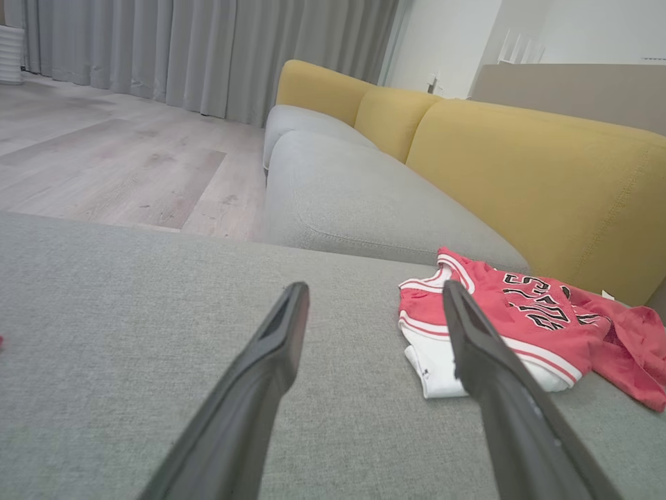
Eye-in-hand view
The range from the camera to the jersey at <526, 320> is 12.5 inches.
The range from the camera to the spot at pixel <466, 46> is 72.6 inches.
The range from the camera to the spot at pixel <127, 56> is 121.9 inches.
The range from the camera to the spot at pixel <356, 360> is 9.5 inches.
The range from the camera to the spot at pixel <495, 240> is 29.5 inches.
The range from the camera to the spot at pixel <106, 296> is 10.0 inches.
